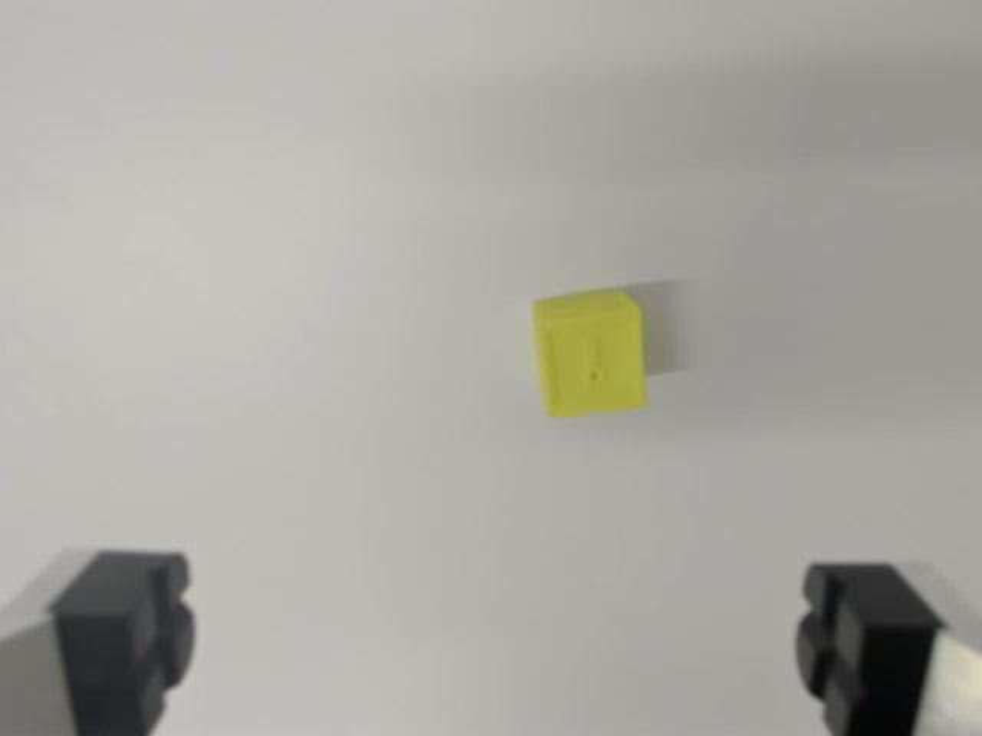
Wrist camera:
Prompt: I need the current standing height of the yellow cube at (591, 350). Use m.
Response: It's 0.049 m tall.

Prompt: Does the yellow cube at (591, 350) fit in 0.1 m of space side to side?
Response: Yes.

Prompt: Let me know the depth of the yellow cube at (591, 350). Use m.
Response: I'd estimate 0.409 m.

